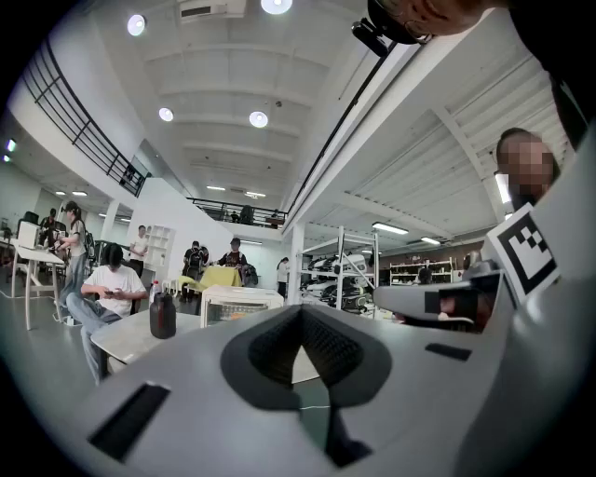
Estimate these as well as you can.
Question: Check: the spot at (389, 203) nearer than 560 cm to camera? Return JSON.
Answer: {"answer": true}

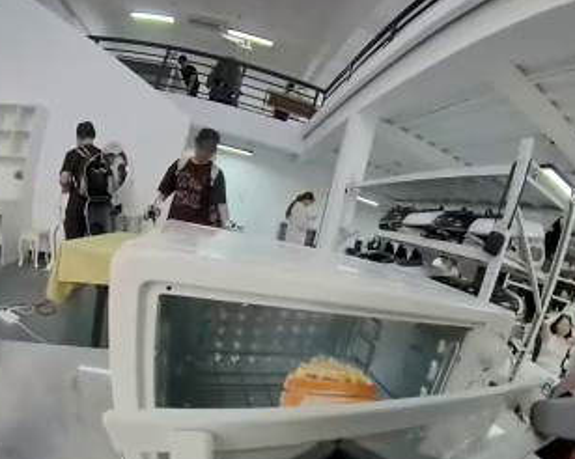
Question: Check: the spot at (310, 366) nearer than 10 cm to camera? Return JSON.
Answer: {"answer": false}

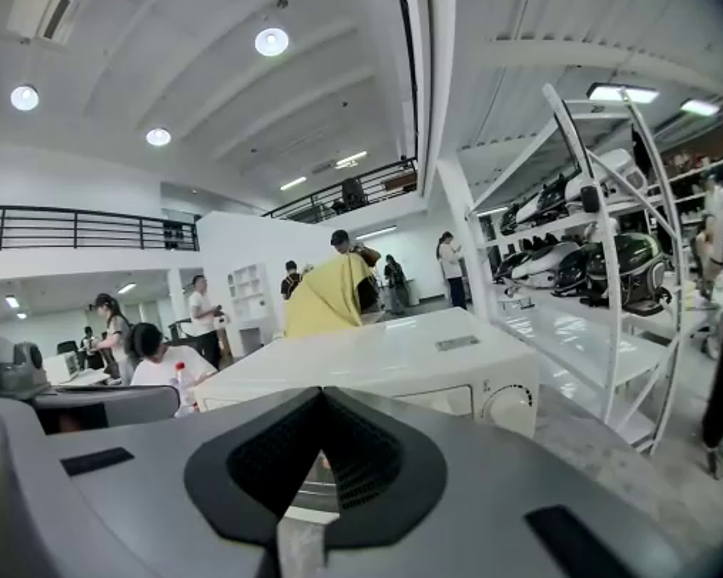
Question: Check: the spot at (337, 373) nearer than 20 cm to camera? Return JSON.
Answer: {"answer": false}

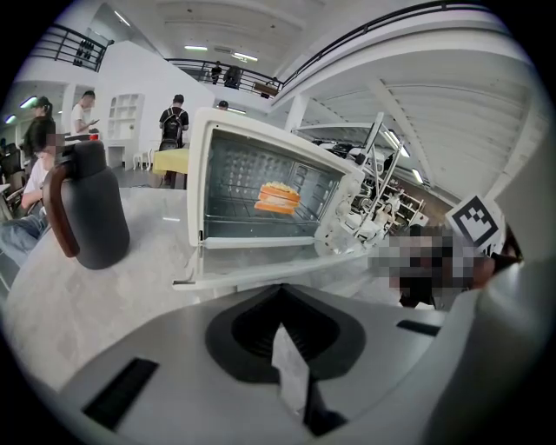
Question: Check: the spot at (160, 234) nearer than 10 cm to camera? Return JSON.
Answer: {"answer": false}

